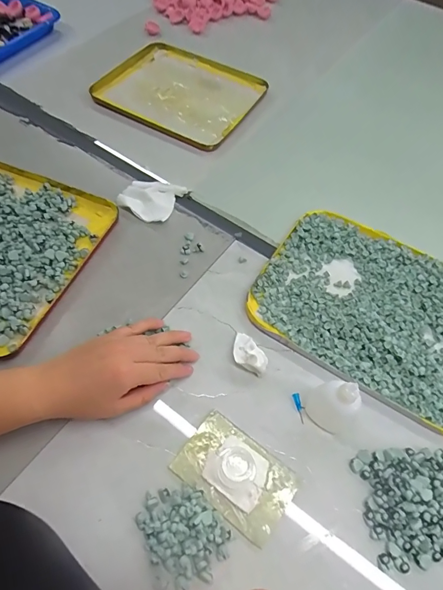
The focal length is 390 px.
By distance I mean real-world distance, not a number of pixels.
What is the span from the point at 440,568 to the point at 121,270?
439mm

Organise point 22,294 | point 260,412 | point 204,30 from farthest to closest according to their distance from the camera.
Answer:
point 204,30 > point 22,294 > point 260,412

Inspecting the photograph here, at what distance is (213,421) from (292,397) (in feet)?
0.283

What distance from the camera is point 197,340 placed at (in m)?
0.434

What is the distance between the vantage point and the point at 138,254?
0.501 m

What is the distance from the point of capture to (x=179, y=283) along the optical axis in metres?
0.477

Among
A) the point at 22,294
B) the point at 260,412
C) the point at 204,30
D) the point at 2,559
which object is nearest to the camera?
the point at 2,559

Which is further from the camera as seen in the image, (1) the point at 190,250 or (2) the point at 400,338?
(1) the point at 190,250

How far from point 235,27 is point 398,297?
2.242 ft

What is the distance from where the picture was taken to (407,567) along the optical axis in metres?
0.330

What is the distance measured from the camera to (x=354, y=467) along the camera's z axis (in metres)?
0.371

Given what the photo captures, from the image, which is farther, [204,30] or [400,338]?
[204,30]

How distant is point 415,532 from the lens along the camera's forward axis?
0.339 m

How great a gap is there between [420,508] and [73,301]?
411mm

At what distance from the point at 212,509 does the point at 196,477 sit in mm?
31

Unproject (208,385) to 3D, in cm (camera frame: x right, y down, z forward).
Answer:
(-1.3, 9.5, 40.7)

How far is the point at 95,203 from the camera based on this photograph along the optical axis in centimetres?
53.9

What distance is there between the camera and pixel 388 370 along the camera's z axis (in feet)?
1.356

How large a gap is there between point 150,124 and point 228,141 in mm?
137

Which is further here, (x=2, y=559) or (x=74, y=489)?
(x=74, y=489)

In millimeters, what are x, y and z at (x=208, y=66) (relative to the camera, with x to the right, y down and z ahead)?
(-24, -418, 708)

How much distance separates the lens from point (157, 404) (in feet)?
1.290

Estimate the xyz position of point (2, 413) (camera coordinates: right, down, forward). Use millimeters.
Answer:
(-192, 104, 341)
